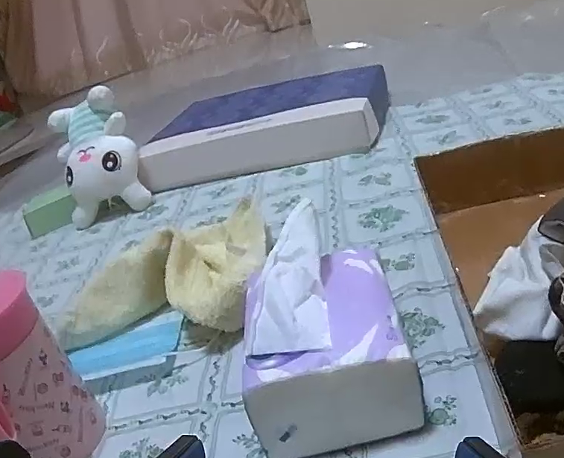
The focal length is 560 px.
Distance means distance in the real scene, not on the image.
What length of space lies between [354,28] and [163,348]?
4.051 feet

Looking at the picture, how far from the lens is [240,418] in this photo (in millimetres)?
364

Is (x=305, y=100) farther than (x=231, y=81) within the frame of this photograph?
No

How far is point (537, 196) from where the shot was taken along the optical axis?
495 mm

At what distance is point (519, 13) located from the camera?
1290 millimetres

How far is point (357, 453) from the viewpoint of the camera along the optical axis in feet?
1.01

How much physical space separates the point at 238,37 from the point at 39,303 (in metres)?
1.84

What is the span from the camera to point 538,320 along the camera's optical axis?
1.021ft

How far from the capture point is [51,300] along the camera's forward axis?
2.007ft

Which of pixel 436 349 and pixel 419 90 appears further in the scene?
pixel 419 90

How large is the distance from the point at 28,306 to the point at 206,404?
147 millimetres

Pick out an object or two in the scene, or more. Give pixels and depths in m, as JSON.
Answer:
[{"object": "flat blue-and-white box", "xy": [265, 126], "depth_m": 0.730}, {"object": "yellow fluffy cloth", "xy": [198, 275], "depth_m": 0.475}, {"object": "white plush toy", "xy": [97, 164], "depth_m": 0.741}, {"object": "pink lidded cup", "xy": [16, 372], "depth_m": 0.337}, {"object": "blue face mask", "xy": [131, 354], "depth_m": 0.472}, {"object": "purple tissue box", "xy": [325, 350], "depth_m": 0.296}]

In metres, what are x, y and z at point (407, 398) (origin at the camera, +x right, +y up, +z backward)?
(0.069, -0.093, -0.293)

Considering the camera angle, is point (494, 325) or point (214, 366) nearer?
point (494, 325)

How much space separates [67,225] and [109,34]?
1.68 metres

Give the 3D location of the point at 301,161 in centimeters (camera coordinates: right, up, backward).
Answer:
(2.5, 8.9, -73.2)

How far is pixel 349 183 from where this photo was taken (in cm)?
63.7

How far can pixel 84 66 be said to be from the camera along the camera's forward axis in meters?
2.29
